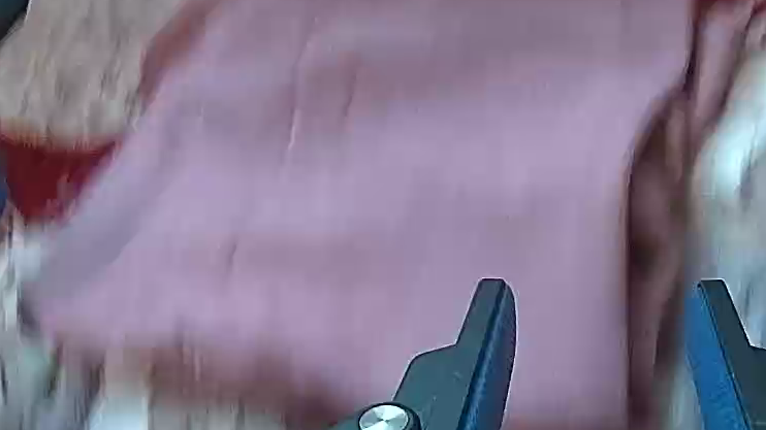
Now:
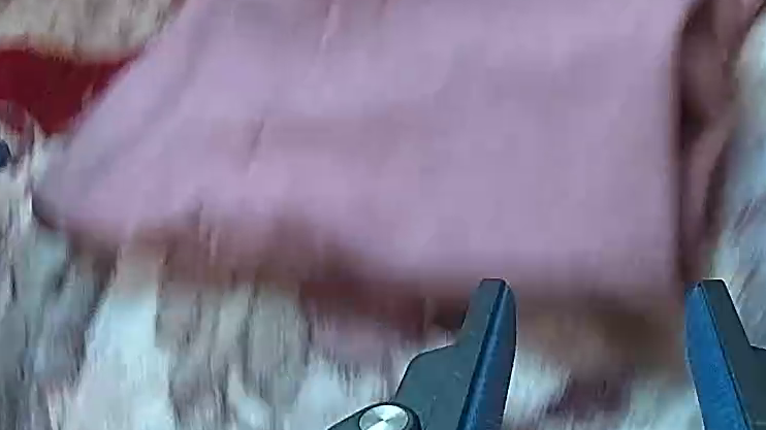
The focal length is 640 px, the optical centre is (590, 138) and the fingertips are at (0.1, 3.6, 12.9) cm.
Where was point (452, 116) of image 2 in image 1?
[416, 239]
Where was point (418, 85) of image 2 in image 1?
[381, 204]
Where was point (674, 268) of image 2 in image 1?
[628, 411]
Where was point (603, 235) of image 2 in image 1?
[564, 368]
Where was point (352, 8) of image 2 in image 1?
[314, 119]
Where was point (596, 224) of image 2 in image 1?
[557, 357]
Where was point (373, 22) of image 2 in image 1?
[334, 135]
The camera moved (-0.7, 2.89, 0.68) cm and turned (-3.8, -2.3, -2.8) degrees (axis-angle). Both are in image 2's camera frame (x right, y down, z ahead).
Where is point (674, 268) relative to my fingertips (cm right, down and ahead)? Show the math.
Match in image 1: (628, 411)
Lens distortion: too large to triangulate
Depth by eye ≈ 16.2 cm
Right of the camera = (x − centre x) × depth / focal length = (674 − 590) × 16.2 / 640 = 2.1 cm
Down from the camera = (y − centre y) × depth / focal length = (268 − 138) × 16.2 / 640 = 3.3 cm
Offset = (right, down, depth) − fingertips = (2.1, 3.3, 16.2) − (0.1, 3.6, 12.9) = (2.0, -0.3, 3.3) cm
Would closing now pinch that exact spot? no
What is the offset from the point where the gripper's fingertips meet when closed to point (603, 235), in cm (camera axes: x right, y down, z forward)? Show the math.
Match in image 1: (564, 368)
Lens distortion: too large to triangulate
Depth by eye ≈ 17.6 cm
Right of the camera = (x − centre x) × depth / focal length = (603 − 590) × 17.6 / 640 = 0.4 cm
Down from the camera = (y − centre y) × depth / focal length = (235 − 138) × 17.6 / 640 = 2.7 cm
Offset = (right, down, depth) − fingertips = (0.4, 2.7, 17.6) − (0.1, 3.6, 12.9) = (0.3, -0.9, 4.7) cm
Would closing now pinch that exact spot? no
